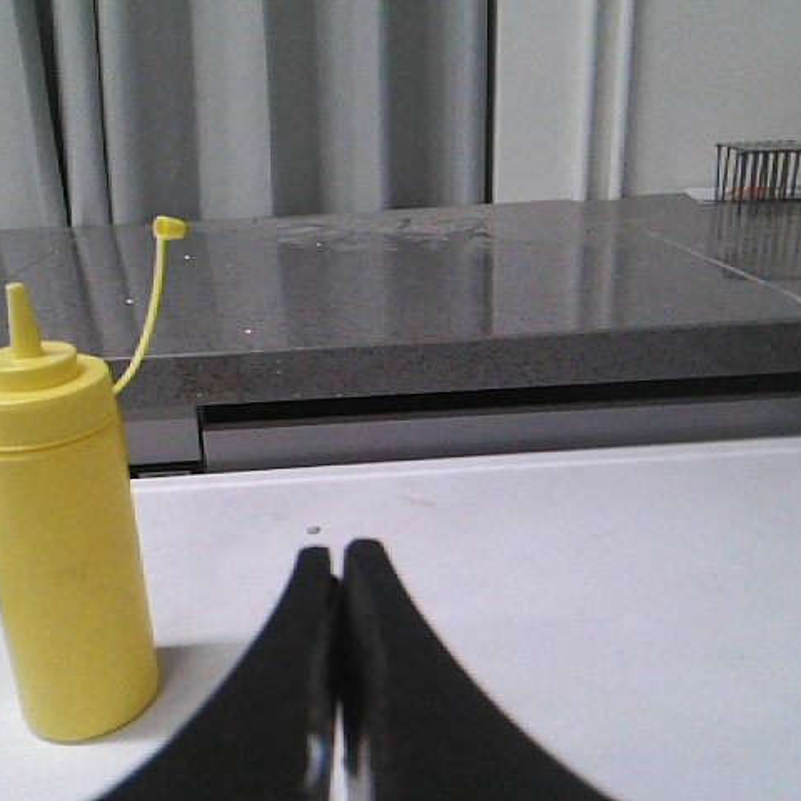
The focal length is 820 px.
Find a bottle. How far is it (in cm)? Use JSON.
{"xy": [45, 459], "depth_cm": 32.0}
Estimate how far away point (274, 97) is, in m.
1.13
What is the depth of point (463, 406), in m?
0.62
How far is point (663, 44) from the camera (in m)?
1.09
